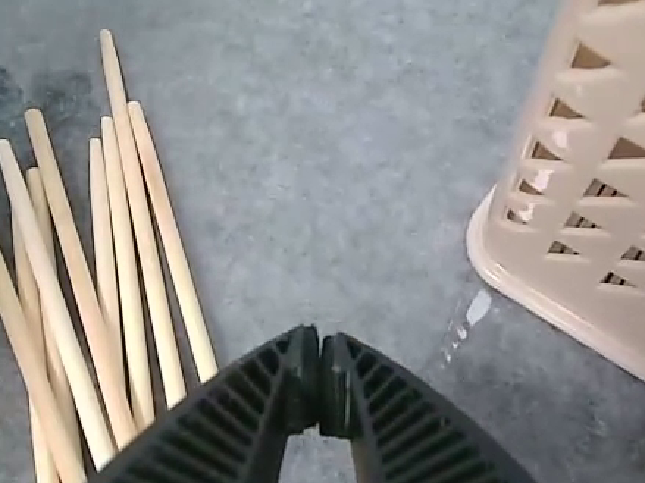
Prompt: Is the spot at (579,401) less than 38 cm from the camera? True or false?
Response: true

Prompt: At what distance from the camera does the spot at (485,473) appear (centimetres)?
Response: 8.9 cm.

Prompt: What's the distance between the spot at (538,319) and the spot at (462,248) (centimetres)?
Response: Looks like 3.3 cm.

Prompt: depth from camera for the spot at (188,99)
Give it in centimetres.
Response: Approximately 24.5 cm.

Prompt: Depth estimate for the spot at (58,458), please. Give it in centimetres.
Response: Depth: 18.6 cm.

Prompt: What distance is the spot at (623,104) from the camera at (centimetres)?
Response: It's 12.1 cm away.

